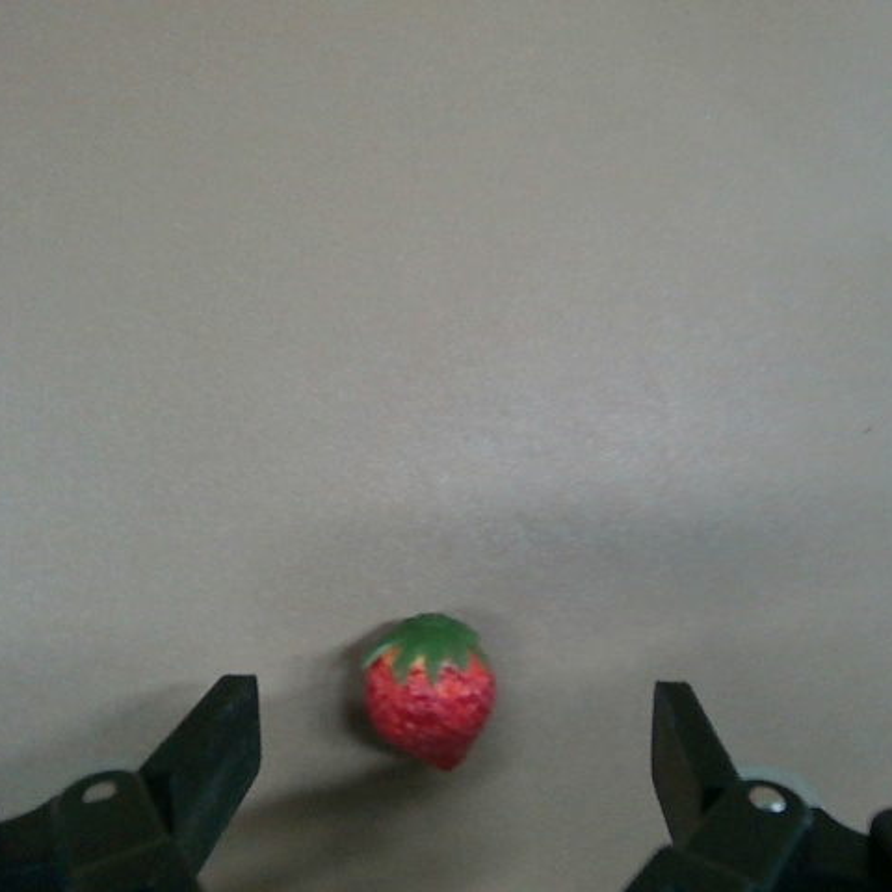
At what distance from the camera does the small red strawberry at (432, 686) appear, in inches? A rough figure will do.
The camera is 6 in from the small red strawberry at (432, 686).

